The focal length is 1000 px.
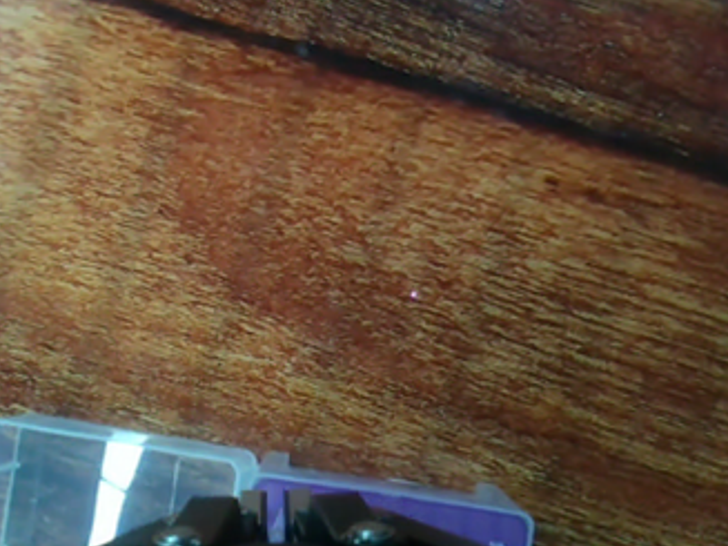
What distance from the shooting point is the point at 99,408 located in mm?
337

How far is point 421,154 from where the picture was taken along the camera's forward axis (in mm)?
342

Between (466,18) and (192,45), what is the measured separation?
0.094 meters

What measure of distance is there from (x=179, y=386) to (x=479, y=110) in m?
0.139

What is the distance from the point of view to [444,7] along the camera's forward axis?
0.343m

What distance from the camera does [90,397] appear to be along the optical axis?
337mm

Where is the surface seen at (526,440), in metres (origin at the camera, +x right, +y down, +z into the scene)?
(0.054, 0.055, 0.342)

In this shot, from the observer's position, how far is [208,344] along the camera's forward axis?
1.112 feet

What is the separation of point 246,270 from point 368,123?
0.065m

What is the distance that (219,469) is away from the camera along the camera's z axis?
33.3 cm

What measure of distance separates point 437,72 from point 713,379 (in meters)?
0.137

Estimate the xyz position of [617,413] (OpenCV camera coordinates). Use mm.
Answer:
(84, 46, 343)

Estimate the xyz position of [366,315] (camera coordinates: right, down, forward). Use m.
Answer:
(0.001, 0.014, 0.341)

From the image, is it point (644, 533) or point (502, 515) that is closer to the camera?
point (502, 515)

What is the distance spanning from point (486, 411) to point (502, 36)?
0.415 feet

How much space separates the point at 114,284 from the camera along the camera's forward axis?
1.109 feet

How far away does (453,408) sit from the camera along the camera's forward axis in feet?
1.120

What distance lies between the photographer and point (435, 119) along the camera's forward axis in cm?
34.3

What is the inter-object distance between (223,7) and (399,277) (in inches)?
4.35

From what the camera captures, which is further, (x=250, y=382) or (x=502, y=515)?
(x=250, y=382)

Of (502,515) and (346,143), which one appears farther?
(346,143)
